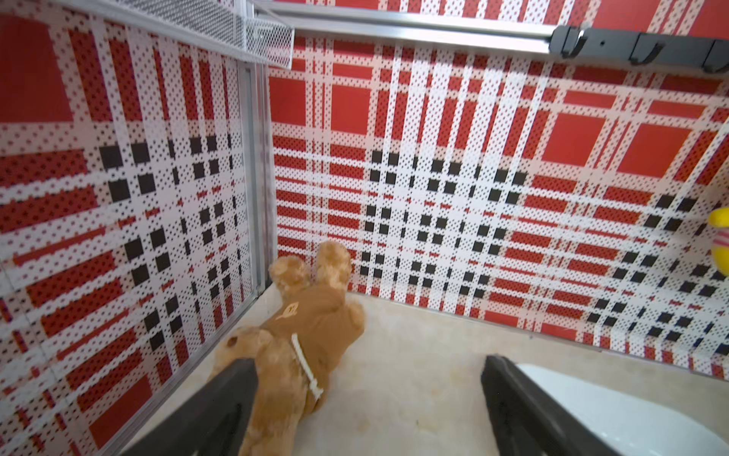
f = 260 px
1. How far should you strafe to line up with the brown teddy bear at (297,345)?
3.3 inches left.
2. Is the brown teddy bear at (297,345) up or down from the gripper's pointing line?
Down.
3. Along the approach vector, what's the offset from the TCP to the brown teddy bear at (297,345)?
5.8 inches.
